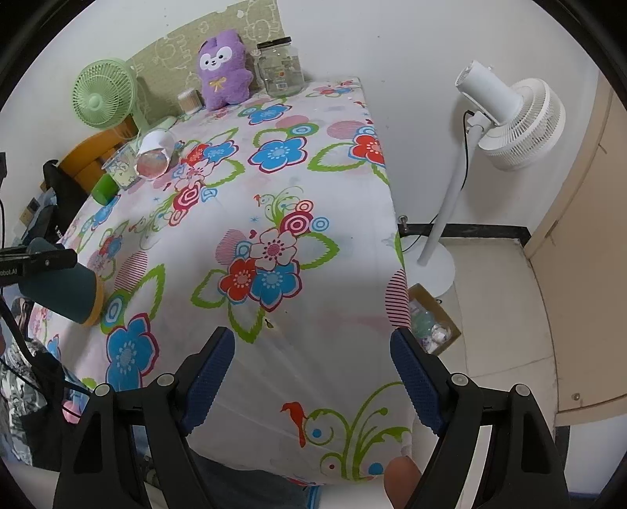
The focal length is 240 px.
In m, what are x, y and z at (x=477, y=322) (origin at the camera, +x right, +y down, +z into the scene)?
(0.657, 0.217, 0.777)

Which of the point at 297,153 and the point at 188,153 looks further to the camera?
the point at 188,153

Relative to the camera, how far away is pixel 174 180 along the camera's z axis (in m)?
0.313

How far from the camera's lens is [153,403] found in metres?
0.056

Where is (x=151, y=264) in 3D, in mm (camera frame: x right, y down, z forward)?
(-179, -3, 225)

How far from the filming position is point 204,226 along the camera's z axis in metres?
0.238

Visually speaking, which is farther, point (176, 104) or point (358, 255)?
point (176, 104)

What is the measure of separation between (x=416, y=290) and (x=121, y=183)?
0.902 m

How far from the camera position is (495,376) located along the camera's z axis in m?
0.648

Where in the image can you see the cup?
(61, 291)

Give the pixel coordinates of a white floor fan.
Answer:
(506,121)

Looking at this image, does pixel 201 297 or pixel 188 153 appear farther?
pixel 188 153

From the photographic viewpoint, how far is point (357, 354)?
0.147m

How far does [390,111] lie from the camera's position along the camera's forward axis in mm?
564

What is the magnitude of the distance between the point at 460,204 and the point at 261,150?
2.838ft

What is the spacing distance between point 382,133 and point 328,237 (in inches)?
23.93

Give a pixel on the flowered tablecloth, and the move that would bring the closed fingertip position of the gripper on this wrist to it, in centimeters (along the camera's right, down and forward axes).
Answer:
(273, 195), offset (-4.1, -11.1, 11.2)

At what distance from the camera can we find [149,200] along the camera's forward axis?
0.302 m

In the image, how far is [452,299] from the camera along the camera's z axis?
0.848m

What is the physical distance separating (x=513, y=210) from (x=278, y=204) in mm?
1117
